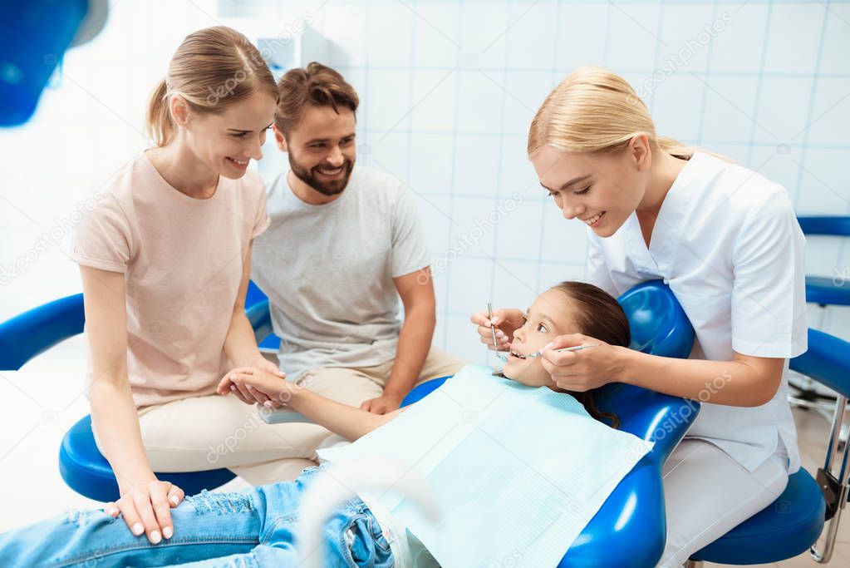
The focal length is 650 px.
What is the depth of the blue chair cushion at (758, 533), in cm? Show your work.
Endpoints: (692, 561), (804, 469)
Real size ≈ 24.3 cm
Size in the image = sqrt((804 - 692)^2 + (561 - 469)^2) = 145 px
Distance from the camera = focal length * real size / size in the image = 650 * 24.3 / 145 = 108.9 cm
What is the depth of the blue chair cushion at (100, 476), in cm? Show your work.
Endpoints: (66, 432), (215, 489)
Real size ≈ 30.8 cm
Size in the image = sqrt((215 - 66)^2 + (489 - 432)^2) = 160 px
Distance from the camera = focal length * real size / size in the image = 650 * 30.8 / 160 = 125.1 cm
